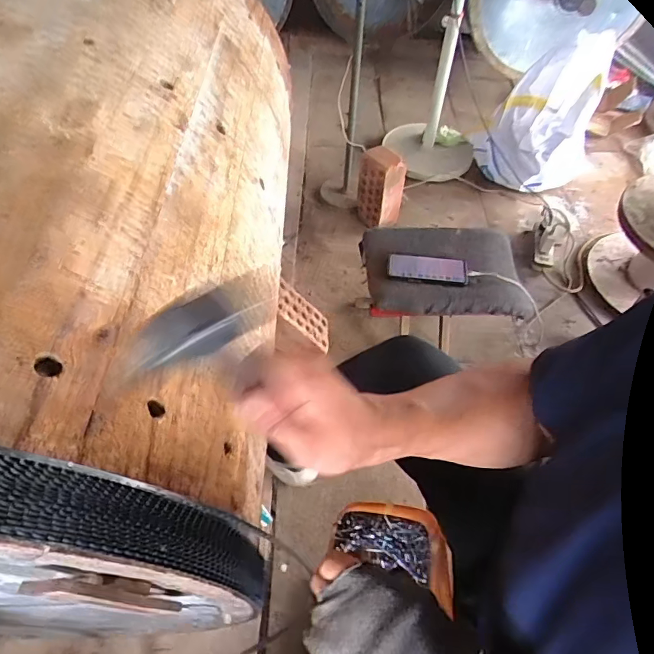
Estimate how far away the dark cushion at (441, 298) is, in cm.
98.1
